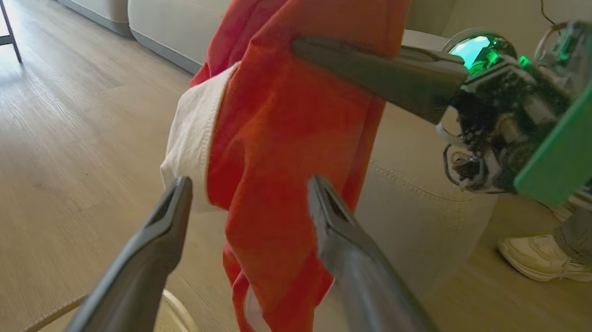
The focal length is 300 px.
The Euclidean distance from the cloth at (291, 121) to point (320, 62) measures 3.3 cm.
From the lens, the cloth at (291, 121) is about 15.1 cm away.
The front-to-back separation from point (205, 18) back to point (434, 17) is 37.6 cm.
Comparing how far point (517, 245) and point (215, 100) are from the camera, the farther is point (517, 245).
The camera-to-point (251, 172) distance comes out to 15.2 cm.
